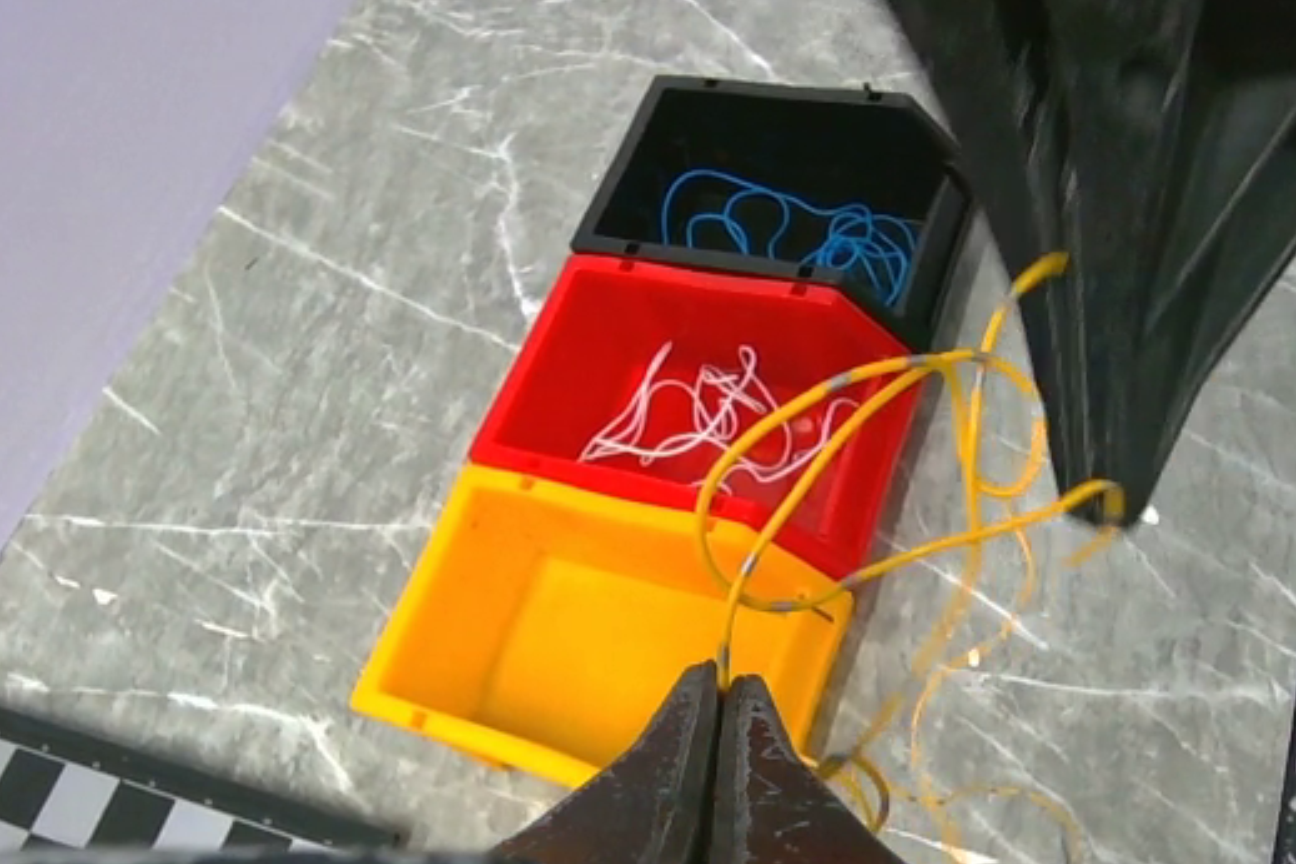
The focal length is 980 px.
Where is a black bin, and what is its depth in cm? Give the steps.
Position in the image: (840, 148)
Edge pixels: (625, 140), (963, 238)
Apparent size = sqrt((963 - 625)^2 + (238 - 140)^2) = 352 px
Real size ≈ 18.2 cm
Depth = focal length * real size / apparent size = 980 * 18.2 / 352 = 50.7 cm
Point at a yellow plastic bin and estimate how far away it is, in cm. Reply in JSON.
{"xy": [558, 603], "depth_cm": 49.2}
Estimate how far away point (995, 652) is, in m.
0.441
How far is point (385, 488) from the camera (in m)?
0.544
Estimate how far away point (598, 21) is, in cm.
66.6
